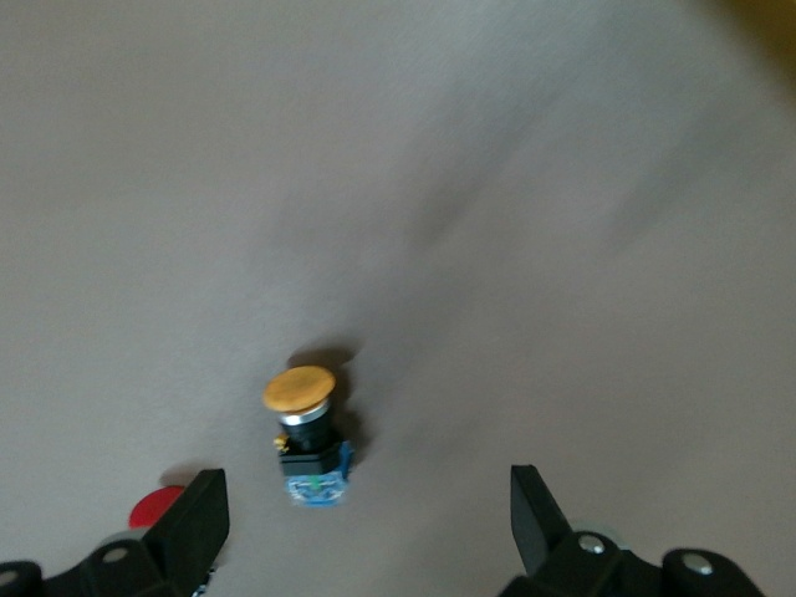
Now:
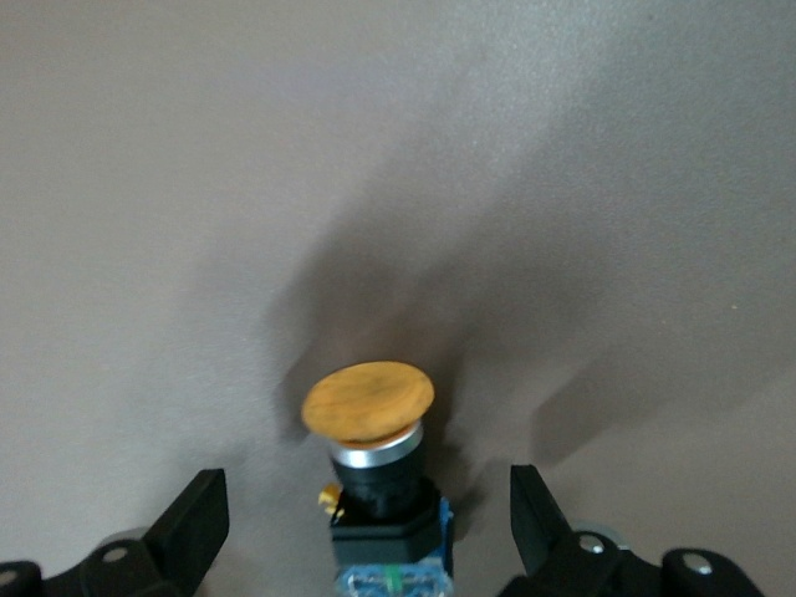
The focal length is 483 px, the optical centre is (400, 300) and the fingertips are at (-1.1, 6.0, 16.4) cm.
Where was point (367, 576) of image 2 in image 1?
[301, 482]
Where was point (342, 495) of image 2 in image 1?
[288, 439]
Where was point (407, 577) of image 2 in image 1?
[322, 482]
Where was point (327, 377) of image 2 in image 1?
[277, 376]
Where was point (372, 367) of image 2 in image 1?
[301, 370]
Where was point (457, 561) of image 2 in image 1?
[351, 474]
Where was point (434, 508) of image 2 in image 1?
[338, 445]
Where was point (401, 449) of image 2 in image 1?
[316, 414]
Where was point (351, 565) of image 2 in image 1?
[292, 476]
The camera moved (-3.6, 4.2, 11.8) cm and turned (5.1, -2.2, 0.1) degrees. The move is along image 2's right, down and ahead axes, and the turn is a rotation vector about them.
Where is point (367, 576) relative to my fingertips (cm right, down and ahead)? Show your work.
Match in image 1: (301, 482)
Lens distortion: small
With the camera's turn undone = (301, 482) rotated by (-5.1, 2.2, -0.1) degrees = (317, 532)
Disparity in x = 317 − 367 = -50 px
Pixels from centre = 317 − 400 = -83 px
Depth = (focal length × move right − pixels from centre × move ahead) / disparity = (483 × (-3.6) − (-83) × 11.8) / (-50) = (-1738.8 − (-979.4)) / (-50) = -759.4 / (-50) = 15.2 cm
Right of the camera = (x − centre x) × depth / focal length = (367 − 400) × 15.2 / 483 = -1.0 cm
Down from the camera = (y − centre y) × depth / focal length = (576 − 300) × 15.2 / 483 = 8.7 cm
From the fingertips = (right, down, depth) − fingertips = (-1.0, 8.7, 15.2) − (-1.1, 6.0, 16.4) = (0.1, 2.7, -1.2) cm
Between the fingers? no
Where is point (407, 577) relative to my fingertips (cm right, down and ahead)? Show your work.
Match in image 1: (322, 482)
Lens distortion: small
With the camera's turn undone = (322, 482) rotated by (-5.1, 2.2, -0.1) degrees = (339, 532)
Disparity in x = 339 − 407 = -68 px
Pixels from centre = 339 − 400 = -61 px
Depth = (focal length × move right − pixels from centre × move ahead) / disparity = (483 × (-3.6) − (-61) × 11.8) / (-68) = (-1738.8 − (-719.8)) / (-68) = -1019 / (-68) = 15.0 cm
Right of the camera = (x − centre x) × depth / focal length = (407 − 400) × 15.0 / 483 = 0.2 cm
Down from the camera = (y − centre y) × depth / focal length = (577 − 300) × 15.0 / 483 = 8.6 cm
From the fingertips = (right, down, depth) − fingertips = (0.2, 8.6, 15.0) − (-1.1, 6.0, 16.4) = (1.3, 2.6, -1.4) cm
Between the fingers? no
